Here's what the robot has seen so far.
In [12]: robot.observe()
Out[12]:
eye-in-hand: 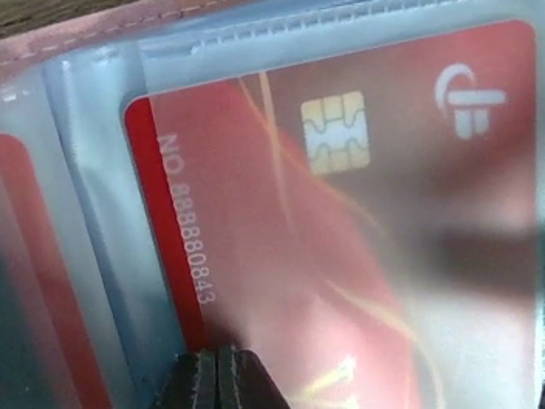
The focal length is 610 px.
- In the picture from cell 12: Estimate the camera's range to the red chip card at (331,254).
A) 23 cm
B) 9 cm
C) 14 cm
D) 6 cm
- B)
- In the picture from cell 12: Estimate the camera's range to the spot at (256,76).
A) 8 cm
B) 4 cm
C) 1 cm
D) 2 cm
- A)
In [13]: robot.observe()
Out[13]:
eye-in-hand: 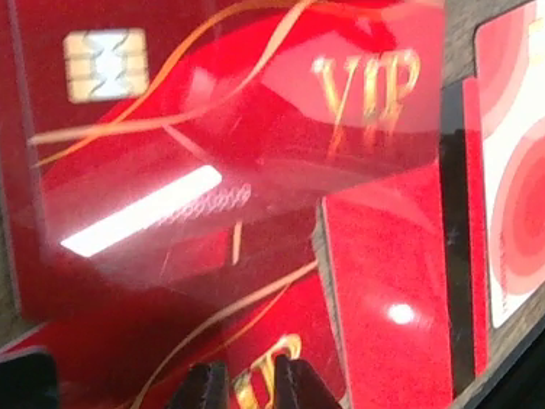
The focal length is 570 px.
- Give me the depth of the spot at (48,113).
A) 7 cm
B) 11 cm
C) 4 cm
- A)
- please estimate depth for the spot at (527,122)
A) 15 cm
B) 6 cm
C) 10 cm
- A)
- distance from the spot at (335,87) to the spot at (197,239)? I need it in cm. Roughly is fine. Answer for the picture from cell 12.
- 3 cm
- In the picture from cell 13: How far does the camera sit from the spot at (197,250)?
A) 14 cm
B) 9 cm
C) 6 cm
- B)
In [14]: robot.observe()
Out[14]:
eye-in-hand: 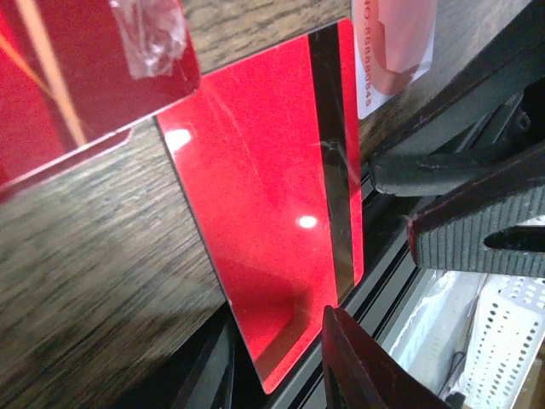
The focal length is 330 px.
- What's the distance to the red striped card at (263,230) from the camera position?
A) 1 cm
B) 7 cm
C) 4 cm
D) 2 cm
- B)
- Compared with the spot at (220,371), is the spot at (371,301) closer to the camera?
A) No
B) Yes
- A)
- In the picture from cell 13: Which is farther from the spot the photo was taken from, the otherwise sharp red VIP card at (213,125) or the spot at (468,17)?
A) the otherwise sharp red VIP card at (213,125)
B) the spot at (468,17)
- B)
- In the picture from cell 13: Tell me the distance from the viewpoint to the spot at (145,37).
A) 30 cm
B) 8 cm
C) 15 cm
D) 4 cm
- B)
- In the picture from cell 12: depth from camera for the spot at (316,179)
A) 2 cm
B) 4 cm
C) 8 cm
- C)
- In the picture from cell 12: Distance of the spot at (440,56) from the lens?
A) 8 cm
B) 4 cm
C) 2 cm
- A)
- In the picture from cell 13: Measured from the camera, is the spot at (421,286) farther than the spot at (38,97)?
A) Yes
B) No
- A)
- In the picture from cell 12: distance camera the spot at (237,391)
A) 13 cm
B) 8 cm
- B)
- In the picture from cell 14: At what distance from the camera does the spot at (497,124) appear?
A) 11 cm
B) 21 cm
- B)
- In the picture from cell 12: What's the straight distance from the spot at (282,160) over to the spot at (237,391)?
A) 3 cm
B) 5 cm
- A)
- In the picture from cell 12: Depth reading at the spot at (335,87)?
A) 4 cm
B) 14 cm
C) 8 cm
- C)
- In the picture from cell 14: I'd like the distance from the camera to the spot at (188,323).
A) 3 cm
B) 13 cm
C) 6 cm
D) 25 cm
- C)
